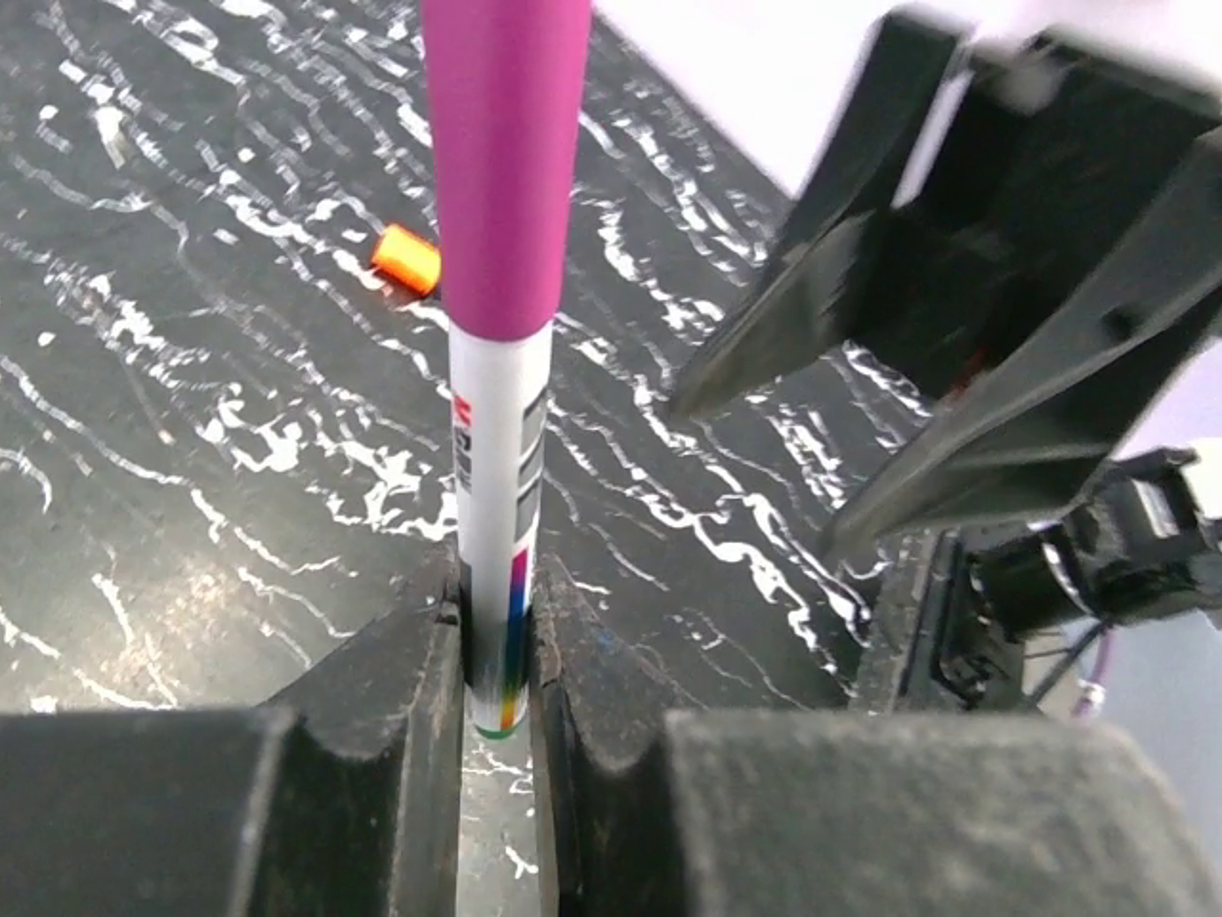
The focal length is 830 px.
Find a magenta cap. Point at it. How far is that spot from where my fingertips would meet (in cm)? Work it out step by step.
Where the fingertips would meet: at (497, 565), depth ≈ 14.9 cm
Magenta cap: at (505, 46), depth ≈ 5.4 cm
Ahead = object depth − fingertip depth = 5.4 − 14.9 = -9.5 cm
Right of the fingertips ≈ 0.2 cm
Down from the fingertips ≈ -4.5 cm
Straight-line distance = √(ahead² + right² + down²) = √((-9.5)² + 0.2² + (-4.5)²) = 10.5 cm
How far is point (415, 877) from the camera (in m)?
0.065
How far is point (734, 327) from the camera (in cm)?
23.2
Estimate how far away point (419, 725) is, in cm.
7.4
